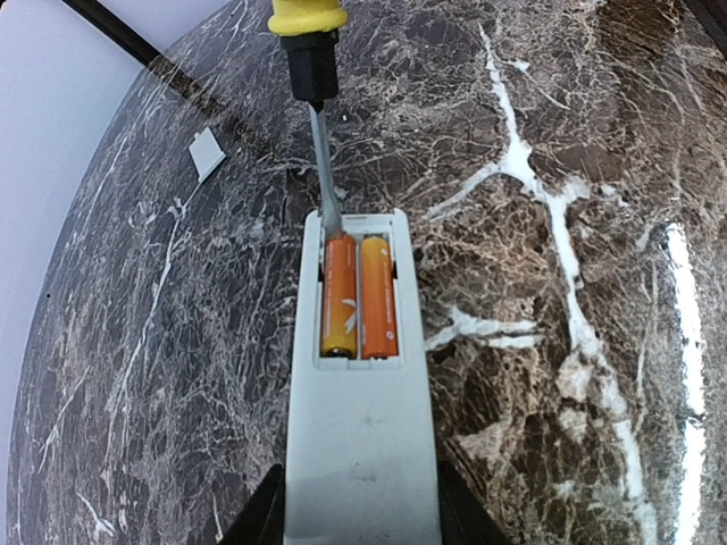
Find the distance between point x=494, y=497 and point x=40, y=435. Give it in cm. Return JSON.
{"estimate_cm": 42.8}

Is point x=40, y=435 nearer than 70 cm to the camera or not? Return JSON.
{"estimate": true}

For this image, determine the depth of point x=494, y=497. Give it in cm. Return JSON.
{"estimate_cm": 10.1}

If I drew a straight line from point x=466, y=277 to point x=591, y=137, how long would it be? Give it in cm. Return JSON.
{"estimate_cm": 7.5}

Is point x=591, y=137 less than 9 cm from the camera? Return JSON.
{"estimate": false}

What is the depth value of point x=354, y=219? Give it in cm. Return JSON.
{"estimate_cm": 13.4}

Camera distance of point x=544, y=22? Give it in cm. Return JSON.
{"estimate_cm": 15.6}

